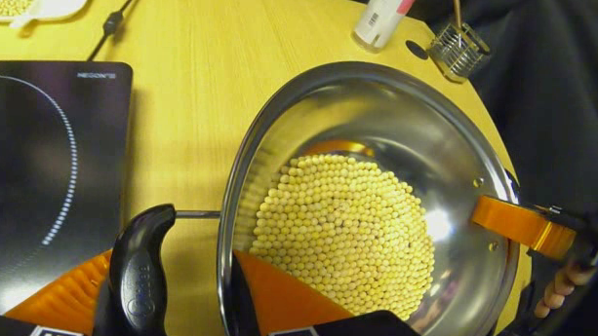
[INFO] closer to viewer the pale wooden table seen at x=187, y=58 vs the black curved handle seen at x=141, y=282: the black curved handle
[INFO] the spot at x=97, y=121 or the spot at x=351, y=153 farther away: the spot at x=351, y=153
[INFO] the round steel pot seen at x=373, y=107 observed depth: 22.9 centimeters
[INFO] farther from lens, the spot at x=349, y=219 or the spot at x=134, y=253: the spot at x=349, y=219
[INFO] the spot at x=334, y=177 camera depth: 24.2 centimeters
